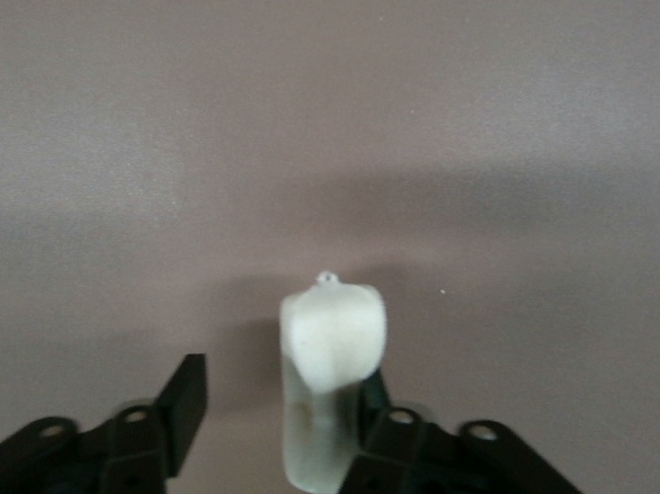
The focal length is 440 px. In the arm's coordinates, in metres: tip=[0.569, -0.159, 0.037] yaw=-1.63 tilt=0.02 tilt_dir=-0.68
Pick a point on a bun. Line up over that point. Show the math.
Bun: at (328, 386)
Where the gripper would land: (279, 393)
Gap right in the picture ~ 0.017 m
Gap up in the picture ~ 0.016 m
Picture right, in the arm's axes = (cos(yaw), sin(yaw)) = (cos(-1.63), sin(-1.63)) = (-0.059, -0.998)
Picture up, in the arm's axes = (-sin(yaw), cos(yaw)) = (0.998, -0.059)
Move = gap right * picture right + gap up * picture up = 0.017 * (-0.059, -0.998) + 0.016 * (0.998, -0.059) = (0.015, -0.018) m
New position = tip + move = (0.569, -0.159) + (0.015, -0.018) = (0.584, -0.177) m
Distance to move = sqrt(0.015**2 + (-0.018)**2) = 0.023 m
Lined up already (within 0.02 m)? 0.023 >= 0.02, so no
